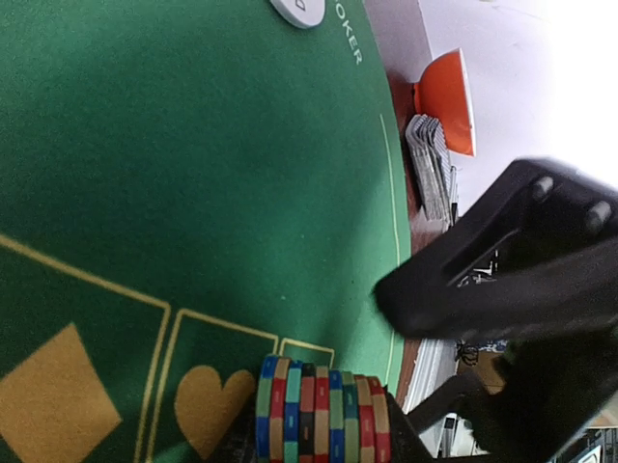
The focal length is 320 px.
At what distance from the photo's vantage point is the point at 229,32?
3.19 inches

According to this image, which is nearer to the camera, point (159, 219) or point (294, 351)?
point (159, 219)

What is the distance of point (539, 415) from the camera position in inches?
3.85

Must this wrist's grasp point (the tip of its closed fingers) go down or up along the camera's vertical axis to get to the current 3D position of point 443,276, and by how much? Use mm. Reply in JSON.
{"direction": "up", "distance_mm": 43}

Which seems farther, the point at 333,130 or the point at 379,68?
the point at 379,68

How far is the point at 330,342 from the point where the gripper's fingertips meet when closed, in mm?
47

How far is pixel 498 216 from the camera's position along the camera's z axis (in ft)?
0.281

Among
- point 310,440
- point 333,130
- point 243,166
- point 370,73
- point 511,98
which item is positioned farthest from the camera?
point 511,98

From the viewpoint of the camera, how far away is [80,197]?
5.0cm

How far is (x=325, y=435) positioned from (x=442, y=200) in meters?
0.250

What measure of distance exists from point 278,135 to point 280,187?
0.058ft

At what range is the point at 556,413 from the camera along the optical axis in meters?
0.088

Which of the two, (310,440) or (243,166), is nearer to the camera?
(310,440)

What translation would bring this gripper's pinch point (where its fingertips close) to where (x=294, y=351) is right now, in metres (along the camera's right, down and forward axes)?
(-0.009, -0.011, 0.021)

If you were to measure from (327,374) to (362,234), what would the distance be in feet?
0.336

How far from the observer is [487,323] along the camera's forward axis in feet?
0.197

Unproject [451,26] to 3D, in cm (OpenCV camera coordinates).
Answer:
(22.8, -36.5, 44.1)

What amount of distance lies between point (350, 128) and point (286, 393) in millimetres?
127

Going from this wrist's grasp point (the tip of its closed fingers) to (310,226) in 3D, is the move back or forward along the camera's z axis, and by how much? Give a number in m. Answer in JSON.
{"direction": "forward", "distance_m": 0.030}

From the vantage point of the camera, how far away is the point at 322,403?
67 millimetres

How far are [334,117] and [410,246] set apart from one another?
0.149 metres

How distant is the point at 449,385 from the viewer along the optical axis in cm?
14.0

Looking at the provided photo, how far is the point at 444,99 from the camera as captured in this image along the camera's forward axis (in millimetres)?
266

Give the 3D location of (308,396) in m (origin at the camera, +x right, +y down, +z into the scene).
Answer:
(-0.002, 0.036, 0.069)

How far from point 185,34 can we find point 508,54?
1.921 feet

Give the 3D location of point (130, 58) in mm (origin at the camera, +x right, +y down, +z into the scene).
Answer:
(-41, -40, 56)

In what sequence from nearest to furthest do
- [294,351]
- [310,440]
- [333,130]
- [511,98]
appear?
[310,440]
[294,351]
[333,130]
[511,98]
